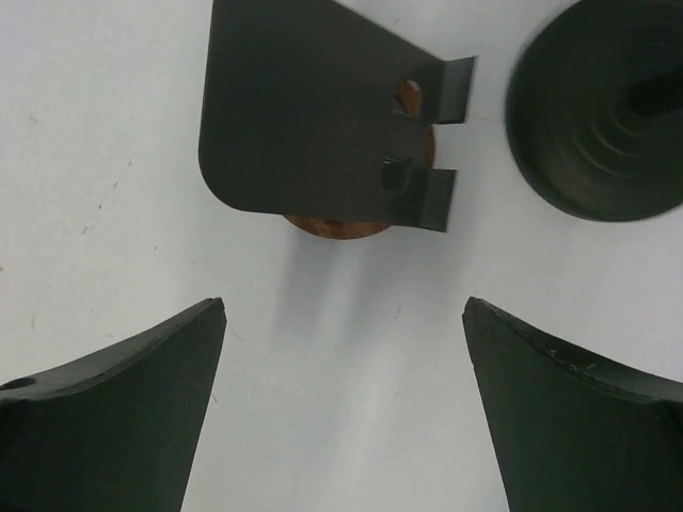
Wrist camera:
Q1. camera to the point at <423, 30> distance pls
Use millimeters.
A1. 212

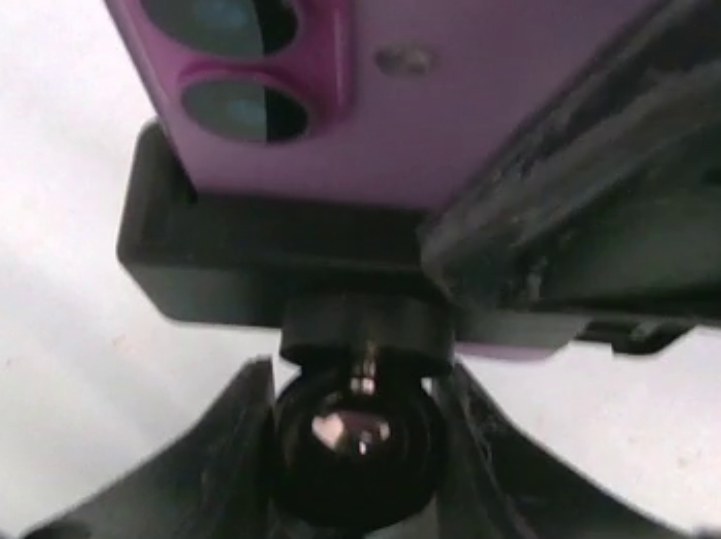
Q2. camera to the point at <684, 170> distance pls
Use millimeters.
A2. 62

